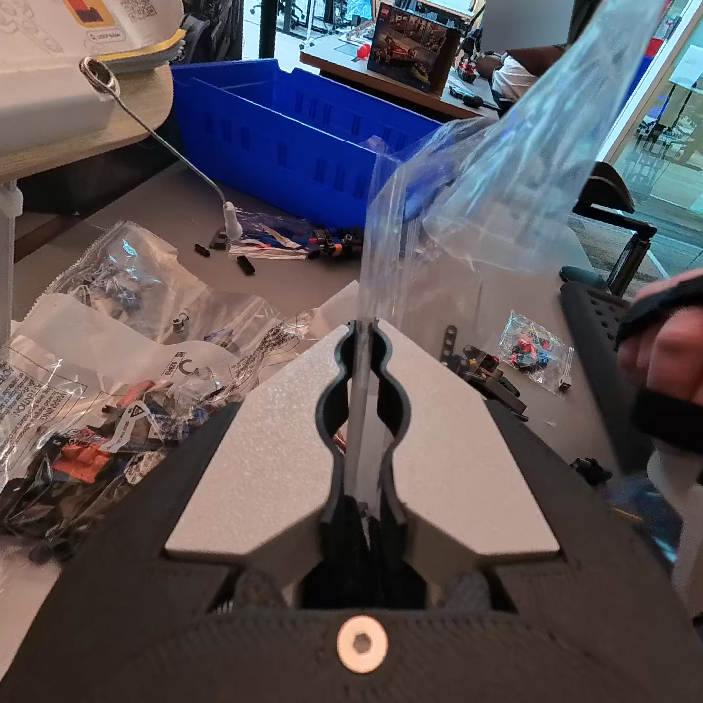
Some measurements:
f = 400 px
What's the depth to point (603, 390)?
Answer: 0.359m
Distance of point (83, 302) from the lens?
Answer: 0.267m
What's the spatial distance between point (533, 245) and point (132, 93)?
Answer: 0.181m
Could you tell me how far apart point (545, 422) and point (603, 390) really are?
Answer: 0.080m
